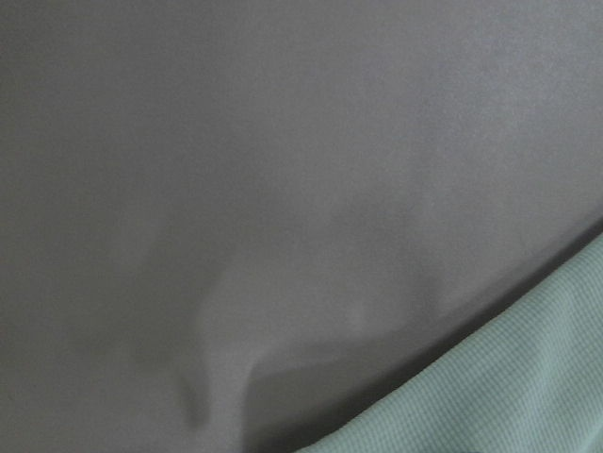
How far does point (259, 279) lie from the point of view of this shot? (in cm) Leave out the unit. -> 16.4
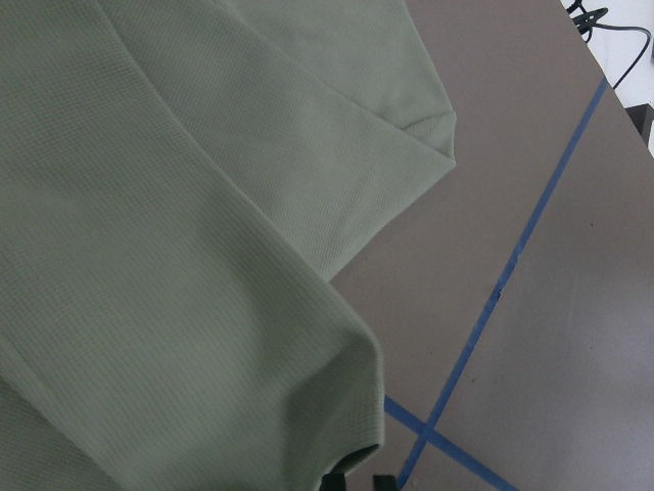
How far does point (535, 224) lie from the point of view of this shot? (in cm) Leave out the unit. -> 43.3
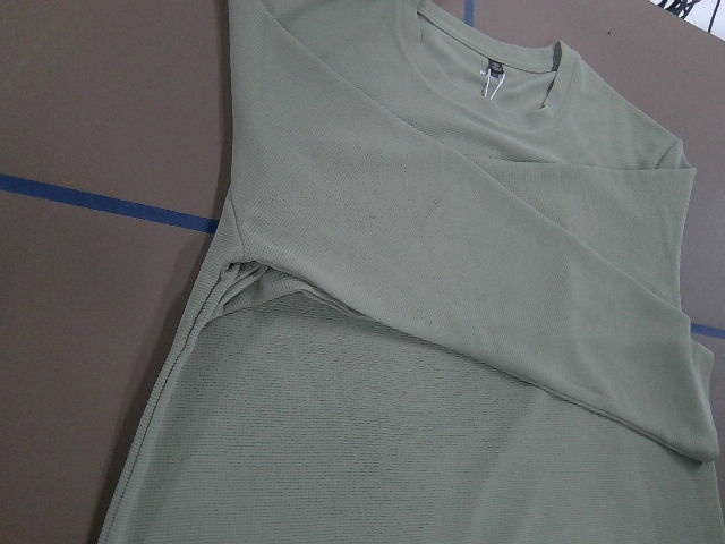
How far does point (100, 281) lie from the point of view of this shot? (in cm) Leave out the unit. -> 31.9
